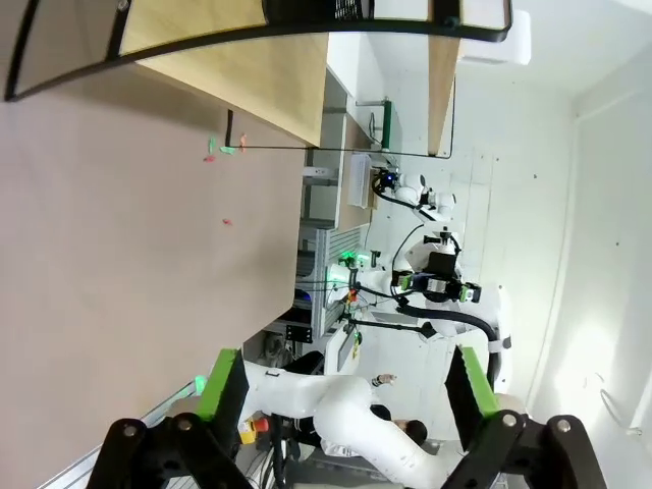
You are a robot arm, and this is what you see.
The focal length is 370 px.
Which lies at a shorter distance from the camera: the spot at pixel (600, 83) or the spot at pixel (78, 253)?
the spot at pixel (78, 253)
Assess if the shelf near (256, 61) is at a larger distance from the camera than the spot at pixel (483, 67). Write 1 for yes and 0 for no.
0
Q: distance between the shelf near (256, 61) and the spot at pixel (604, 106)? A rough figure will do.
317 centimeters
what is distance between the spot at pixel (21, 241) and the spot at pixel (600, 83)
A rough figure will do.
354 centimeters
